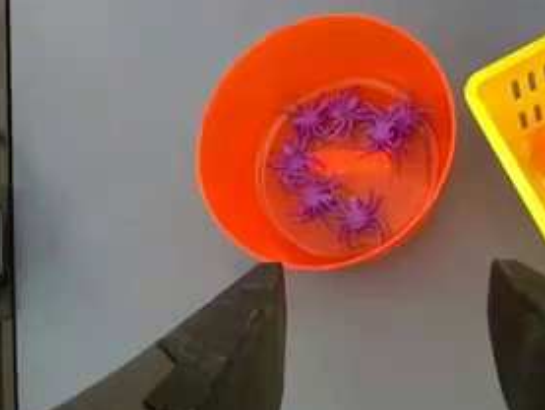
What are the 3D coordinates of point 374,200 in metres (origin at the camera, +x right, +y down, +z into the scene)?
(0.049, -0.002, 0.301)

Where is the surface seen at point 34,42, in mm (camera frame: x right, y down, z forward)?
(-155, -107, 430)

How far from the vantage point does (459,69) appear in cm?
30.7

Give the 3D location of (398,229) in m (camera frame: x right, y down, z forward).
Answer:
(0.058, 0.011, 0.293)

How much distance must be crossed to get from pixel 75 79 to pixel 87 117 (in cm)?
3.0

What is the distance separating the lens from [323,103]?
322 mm

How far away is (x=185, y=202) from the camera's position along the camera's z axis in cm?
34.9

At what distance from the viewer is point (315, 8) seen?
350mm

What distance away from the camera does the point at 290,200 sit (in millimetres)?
319

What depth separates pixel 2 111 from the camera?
42.0 centimetres

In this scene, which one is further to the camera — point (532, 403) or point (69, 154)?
point (69, 154)

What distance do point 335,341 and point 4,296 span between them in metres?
0.20

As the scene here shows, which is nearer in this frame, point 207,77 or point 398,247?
point 398,247

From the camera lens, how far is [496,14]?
307 millimetres

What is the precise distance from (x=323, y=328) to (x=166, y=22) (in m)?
0.21

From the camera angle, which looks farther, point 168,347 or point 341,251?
point 341,251

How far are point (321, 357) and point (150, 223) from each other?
0.400 ft

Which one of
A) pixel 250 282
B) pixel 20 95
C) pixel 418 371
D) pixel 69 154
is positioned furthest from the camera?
pixel 20 95

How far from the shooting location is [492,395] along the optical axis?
10.34 inches

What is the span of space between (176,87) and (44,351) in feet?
0.53

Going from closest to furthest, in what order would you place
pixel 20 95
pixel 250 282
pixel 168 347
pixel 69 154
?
pixel 168 347 < pixel 250 282 < pixel 69 154 < pixel 20 95

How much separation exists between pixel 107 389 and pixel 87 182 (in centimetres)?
32.7

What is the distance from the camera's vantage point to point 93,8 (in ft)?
1.37
